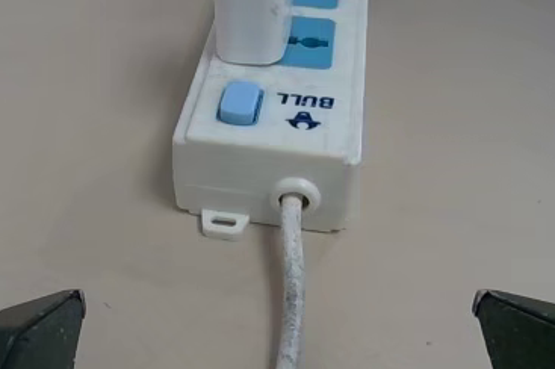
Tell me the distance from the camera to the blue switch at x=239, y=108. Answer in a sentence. The camera depth at the blue switch at x=239, y=108 is 181 millimeters.
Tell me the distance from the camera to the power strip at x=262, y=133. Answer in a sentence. The camera depth at the power strip at x=262, y=133 is 179 millimeters.
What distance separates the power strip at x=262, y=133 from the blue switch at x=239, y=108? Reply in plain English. Straight-line distance, the power strip at x=262, y=133 to the blue switch at x=239, y=108: 11 millimeters.
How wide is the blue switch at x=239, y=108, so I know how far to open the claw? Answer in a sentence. To grasp the blue switch at x=239, y=108, the gripper must open about 12 millimeters.
